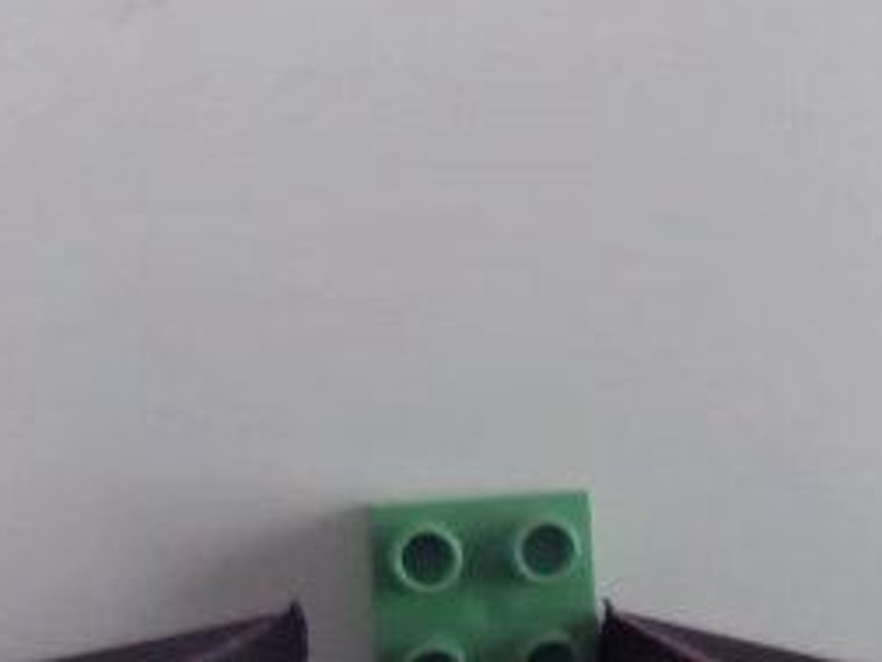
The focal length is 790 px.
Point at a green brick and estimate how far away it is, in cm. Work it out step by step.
Position in the image: (484, 600)
Edges: (374, 614), (597, 600)
Size in pixels = √((597 - 374)² + (614 - 600)²) = 223 px
Actual size ≈ 2.9 cm
Depth = focal length · actual size / size in pixels = 790 · 2.9 / 223 = 10.3 cm
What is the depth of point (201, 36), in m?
0.131
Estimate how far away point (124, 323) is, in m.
0.126
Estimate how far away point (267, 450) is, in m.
0.126
